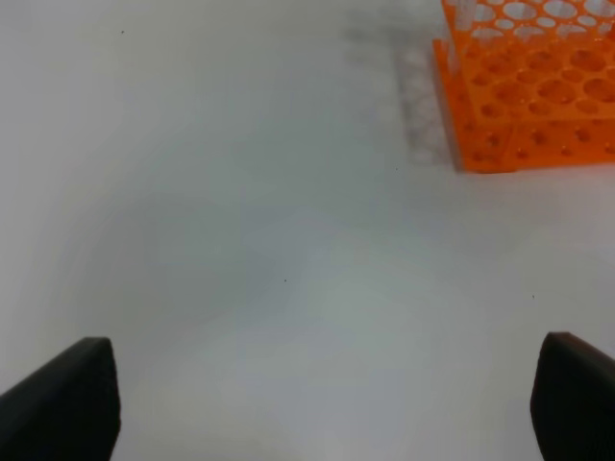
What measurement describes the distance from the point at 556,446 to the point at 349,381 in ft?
0.891

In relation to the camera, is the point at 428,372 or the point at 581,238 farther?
the point at 581,238

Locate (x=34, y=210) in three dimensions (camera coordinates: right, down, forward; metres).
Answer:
(-0.217, -0.018, 0.459)

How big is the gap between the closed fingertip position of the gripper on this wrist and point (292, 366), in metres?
0.268

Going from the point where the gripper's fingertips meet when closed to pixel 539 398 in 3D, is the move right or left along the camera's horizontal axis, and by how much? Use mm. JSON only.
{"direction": "right", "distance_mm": 44}

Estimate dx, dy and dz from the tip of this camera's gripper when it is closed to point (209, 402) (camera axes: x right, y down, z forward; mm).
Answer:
(-69, 77, 248)

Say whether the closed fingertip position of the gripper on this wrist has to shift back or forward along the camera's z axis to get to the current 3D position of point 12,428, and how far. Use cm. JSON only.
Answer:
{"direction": "back", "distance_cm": 3.8}

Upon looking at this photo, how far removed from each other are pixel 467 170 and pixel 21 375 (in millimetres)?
364

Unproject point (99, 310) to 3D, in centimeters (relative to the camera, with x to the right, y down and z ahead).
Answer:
(-14.9, 5.4, 40.9)

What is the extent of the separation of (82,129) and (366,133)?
0.815 feet

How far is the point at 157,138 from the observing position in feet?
1.660

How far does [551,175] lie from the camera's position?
0.486 m

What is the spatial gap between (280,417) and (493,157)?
10.48 inches

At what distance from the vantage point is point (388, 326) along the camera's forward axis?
40.3cm

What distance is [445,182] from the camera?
1.576 feet

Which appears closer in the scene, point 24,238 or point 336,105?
point 24,238

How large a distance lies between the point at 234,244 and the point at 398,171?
0.496ft

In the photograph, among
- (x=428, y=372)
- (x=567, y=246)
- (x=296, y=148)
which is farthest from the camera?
(x=296, y=148)

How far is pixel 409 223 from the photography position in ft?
1.494

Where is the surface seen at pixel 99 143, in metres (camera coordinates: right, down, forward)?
(-0.183, -0.077, 0.502)

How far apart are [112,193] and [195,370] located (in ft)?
0.561

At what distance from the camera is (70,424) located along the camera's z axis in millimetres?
102

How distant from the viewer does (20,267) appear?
0.429 meters

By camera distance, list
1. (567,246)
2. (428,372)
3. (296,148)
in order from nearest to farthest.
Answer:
(428,372) < (567,246) < (296,148)

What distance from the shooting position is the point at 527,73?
1.543 ft

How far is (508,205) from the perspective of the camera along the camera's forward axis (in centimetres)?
46.6

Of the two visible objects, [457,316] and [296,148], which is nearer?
[457,316]
